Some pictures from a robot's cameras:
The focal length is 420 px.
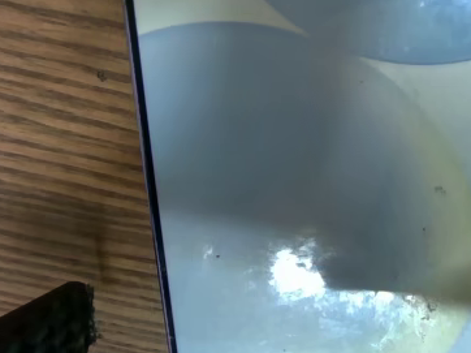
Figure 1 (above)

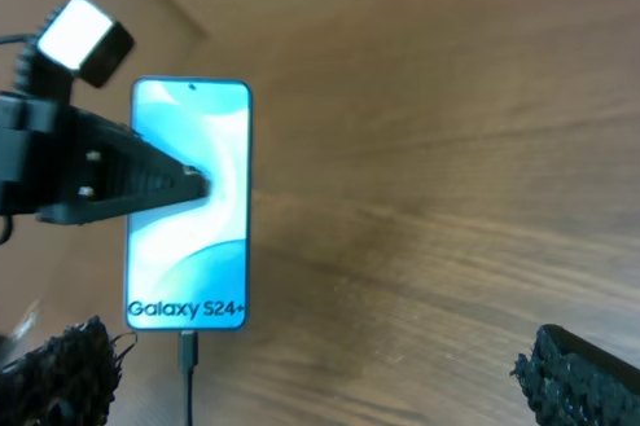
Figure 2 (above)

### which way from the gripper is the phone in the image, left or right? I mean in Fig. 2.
Left

